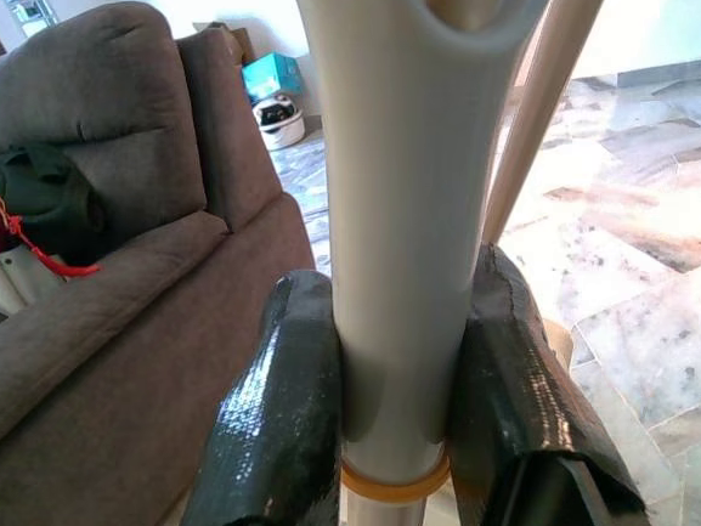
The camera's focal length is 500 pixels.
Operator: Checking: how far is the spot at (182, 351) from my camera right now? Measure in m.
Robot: about 0.881 m
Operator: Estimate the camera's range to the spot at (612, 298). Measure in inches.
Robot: about 44.9 in
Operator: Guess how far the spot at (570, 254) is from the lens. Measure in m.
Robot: about 1.323 m
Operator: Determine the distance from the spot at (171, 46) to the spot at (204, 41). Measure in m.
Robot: about 0.066 m
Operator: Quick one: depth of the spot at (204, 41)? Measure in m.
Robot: about 0.926 m
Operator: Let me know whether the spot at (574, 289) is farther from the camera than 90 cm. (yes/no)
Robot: yes
